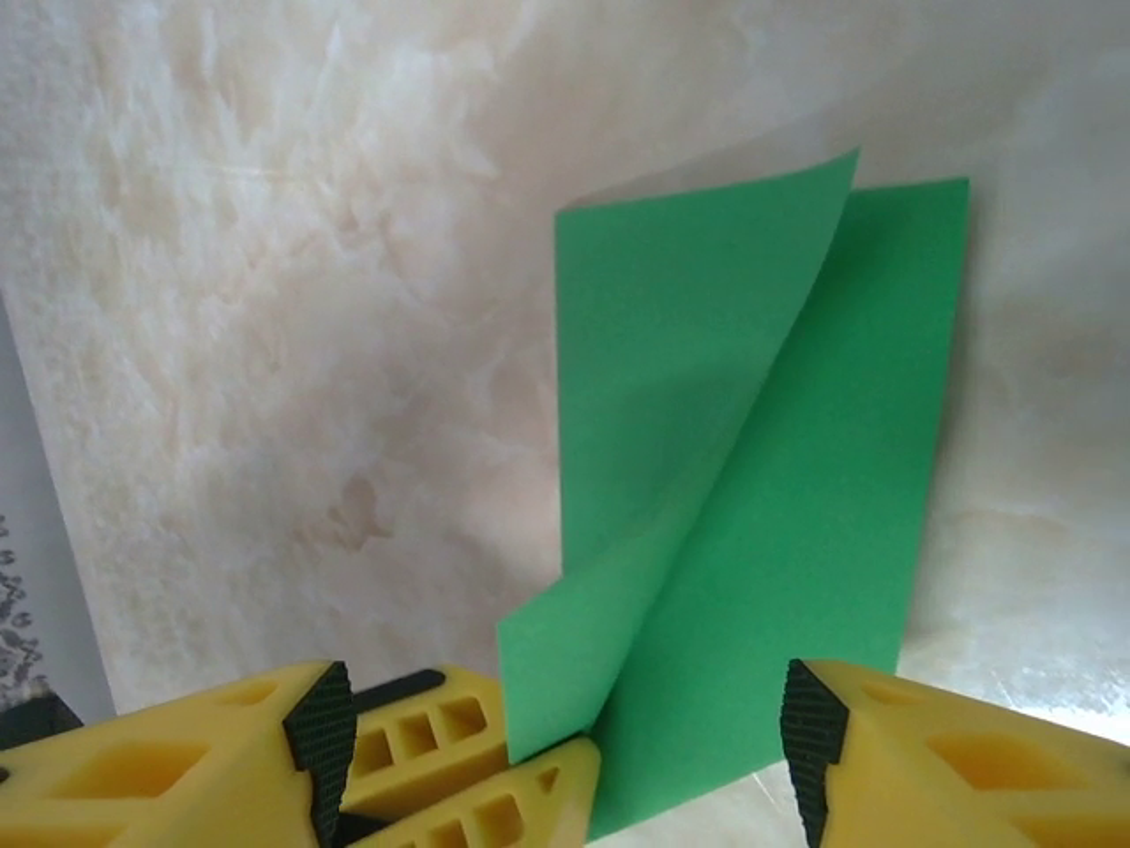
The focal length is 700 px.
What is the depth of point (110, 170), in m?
0.388
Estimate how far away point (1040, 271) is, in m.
0.112
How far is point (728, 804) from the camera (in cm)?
17.4
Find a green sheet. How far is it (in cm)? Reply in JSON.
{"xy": [754, 327], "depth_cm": 14.4}
